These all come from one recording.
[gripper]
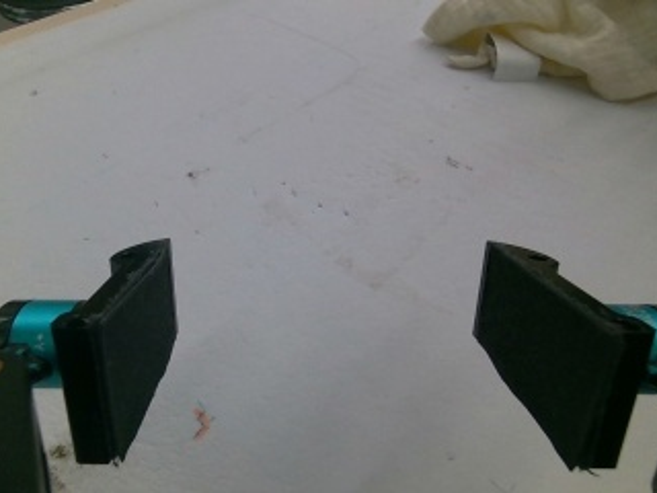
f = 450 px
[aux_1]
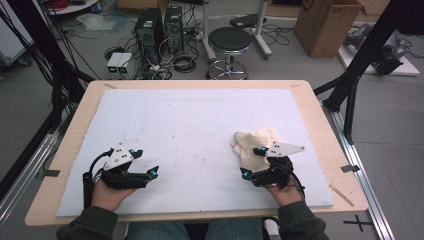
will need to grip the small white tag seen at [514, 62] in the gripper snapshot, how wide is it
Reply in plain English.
The span of the small white tag seen at [514, 62] in the gripper snapshot from edge to edge is 3.0 cm.

